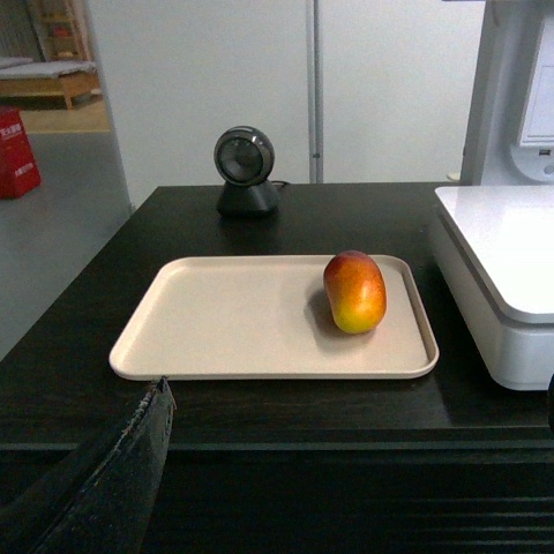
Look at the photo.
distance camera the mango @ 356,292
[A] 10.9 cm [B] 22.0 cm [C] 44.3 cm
[C]

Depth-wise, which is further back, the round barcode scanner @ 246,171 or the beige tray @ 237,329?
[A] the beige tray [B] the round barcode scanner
[B]

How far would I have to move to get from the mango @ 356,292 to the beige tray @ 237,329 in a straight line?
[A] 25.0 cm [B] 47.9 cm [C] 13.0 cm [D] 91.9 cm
[C]

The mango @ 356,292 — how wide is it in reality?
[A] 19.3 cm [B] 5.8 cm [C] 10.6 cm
[B]

